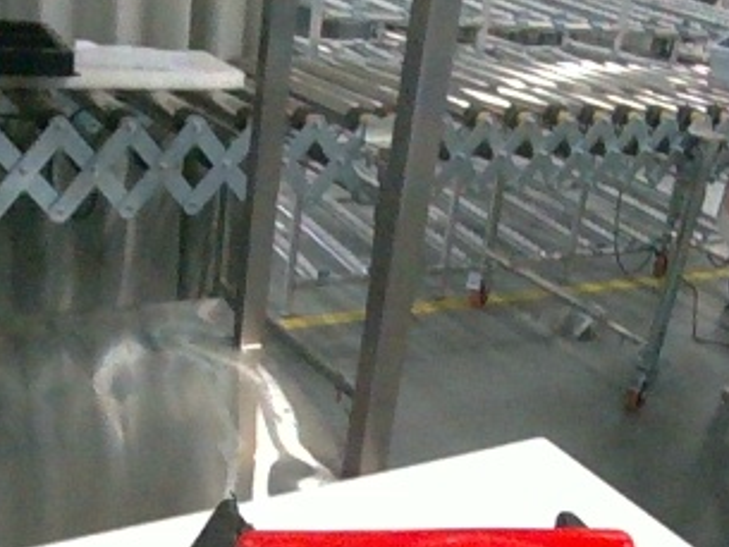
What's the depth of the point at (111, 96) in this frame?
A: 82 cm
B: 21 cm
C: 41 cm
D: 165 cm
D

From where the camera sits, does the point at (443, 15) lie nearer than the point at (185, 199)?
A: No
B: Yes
B

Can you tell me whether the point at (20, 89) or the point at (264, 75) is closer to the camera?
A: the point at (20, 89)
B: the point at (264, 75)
B

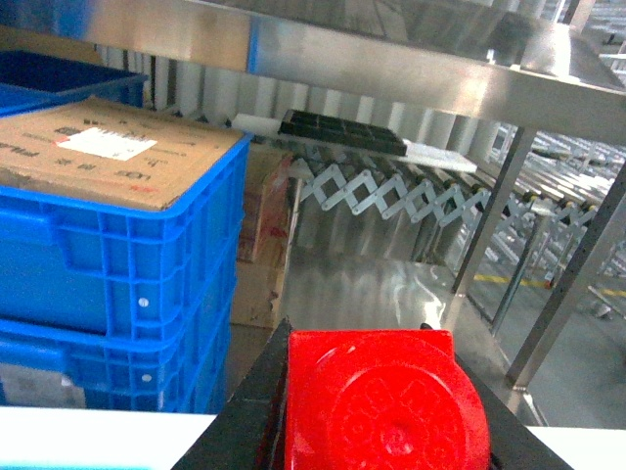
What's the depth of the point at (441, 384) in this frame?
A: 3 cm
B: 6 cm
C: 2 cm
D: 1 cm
B

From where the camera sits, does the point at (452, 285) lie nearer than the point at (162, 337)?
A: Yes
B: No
B

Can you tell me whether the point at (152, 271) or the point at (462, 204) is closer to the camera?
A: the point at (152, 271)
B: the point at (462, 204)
A

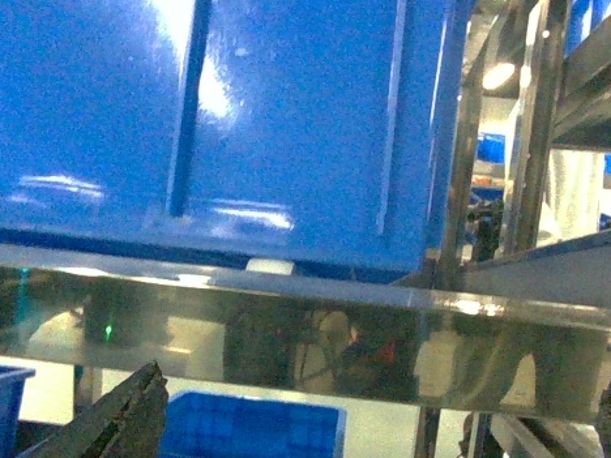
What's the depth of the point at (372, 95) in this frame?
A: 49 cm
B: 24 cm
B

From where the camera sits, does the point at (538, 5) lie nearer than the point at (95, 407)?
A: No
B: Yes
A

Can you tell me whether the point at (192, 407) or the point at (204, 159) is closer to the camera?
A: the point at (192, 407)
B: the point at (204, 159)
B

